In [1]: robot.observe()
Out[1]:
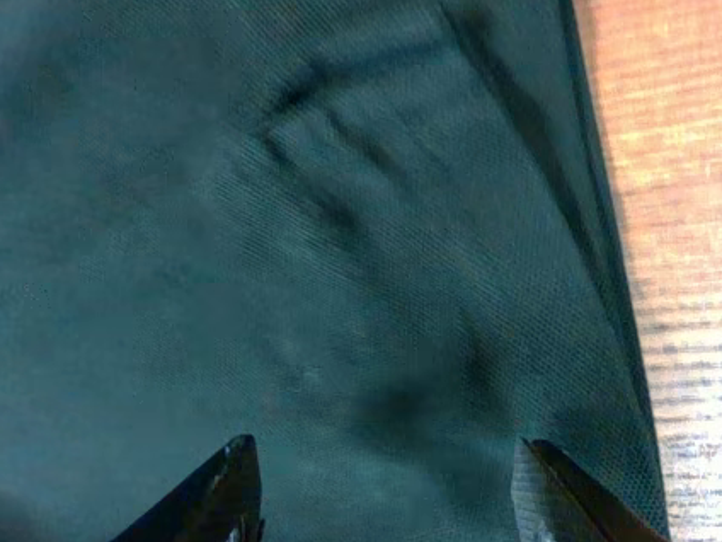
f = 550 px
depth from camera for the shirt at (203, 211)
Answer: Its depth is about 120 mm.
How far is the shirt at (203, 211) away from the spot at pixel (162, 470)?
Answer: Estimated: 67 mm.
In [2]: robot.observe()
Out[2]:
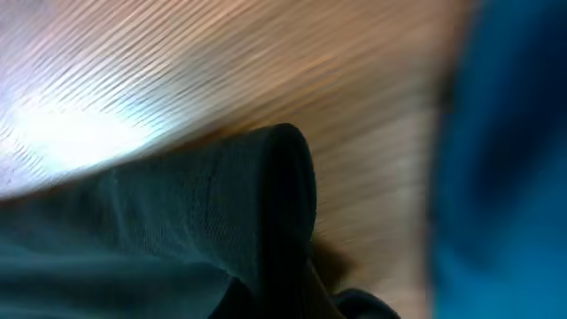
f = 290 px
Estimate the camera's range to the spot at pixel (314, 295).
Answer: Maybe 63 mm.
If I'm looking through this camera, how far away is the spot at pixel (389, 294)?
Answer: Close to 138 mm.
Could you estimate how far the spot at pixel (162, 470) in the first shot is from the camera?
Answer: That's 141 mm.
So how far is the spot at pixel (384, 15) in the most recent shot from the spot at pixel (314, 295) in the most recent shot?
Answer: My estimate is 92 mm.
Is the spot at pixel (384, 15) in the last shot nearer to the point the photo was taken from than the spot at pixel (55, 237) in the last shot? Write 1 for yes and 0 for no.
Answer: 1
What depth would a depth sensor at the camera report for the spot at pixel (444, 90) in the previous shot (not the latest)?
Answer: Approximately 98 mm.
